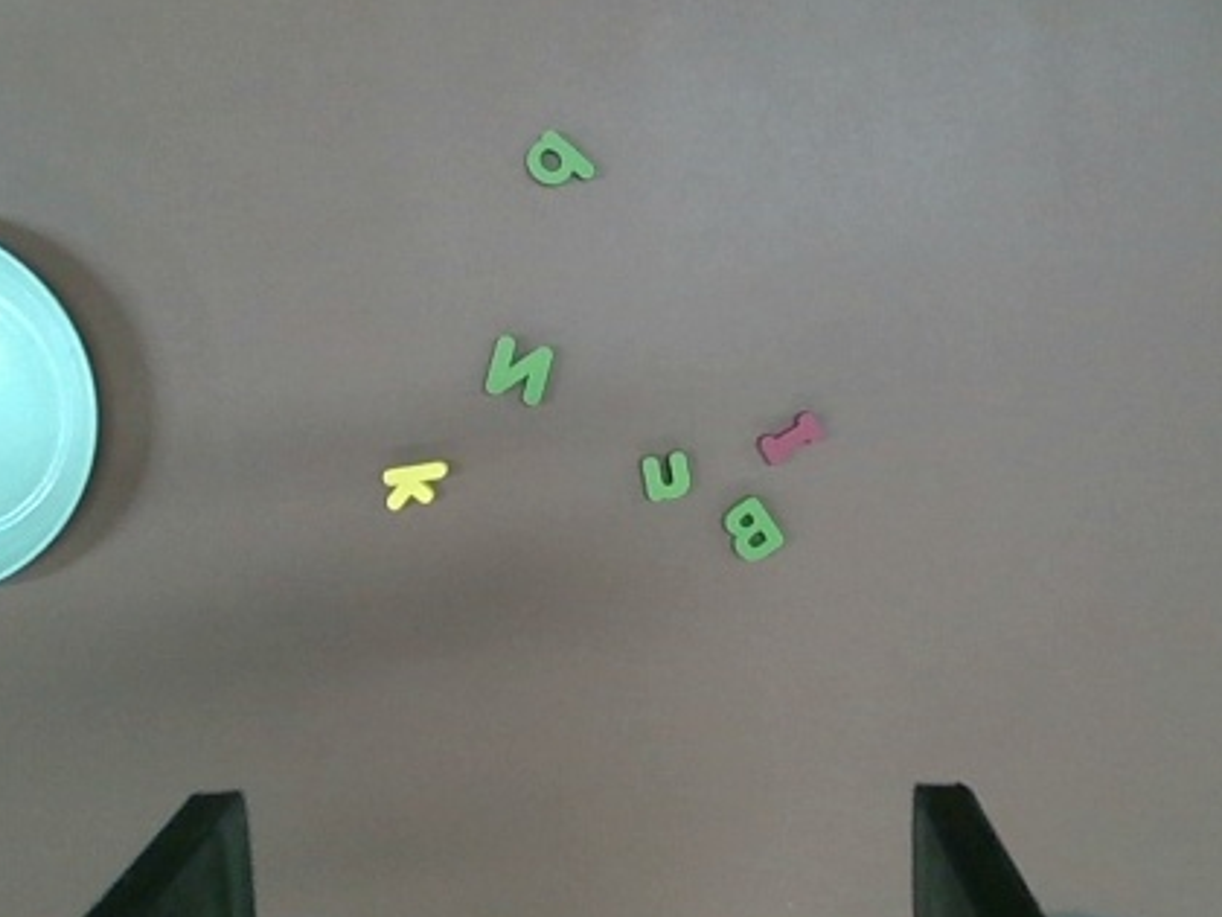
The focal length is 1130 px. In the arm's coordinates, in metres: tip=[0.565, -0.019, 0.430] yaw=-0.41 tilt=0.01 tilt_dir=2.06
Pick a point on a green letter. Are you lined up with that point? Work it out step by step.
Green letter: at (513, 374)
Spot straight below the gripper: (637, 418)
Offset right in the image ~ -0.063 m
Offset up in the image ~ 0.025 m
Image right, in the arm's axes = (cos(yaw), sin(yaw)) = (cos(-0.41), sin(-0.41)) = (0.917, -0.399)
Image up, in the arm's axes = (-sin(yaw), cos(yaw)) = (0.399, 0.917)
Move = offset right * image right + offset up * image up = -0.063 * (0.917, -0.399) + 0.025 * (0.399, 0.917) = (-0.048, 0.048) m
Target = tip + move = (0.565, -0.019) + (-0.048, 0.048) = (0.517, 0.029) m
Distance to move = sqrt((-0.048)**2 + 0.048**2) = 0.068 m
Lined up (within 0.02 m)? 0.068 >= 0.02, so no
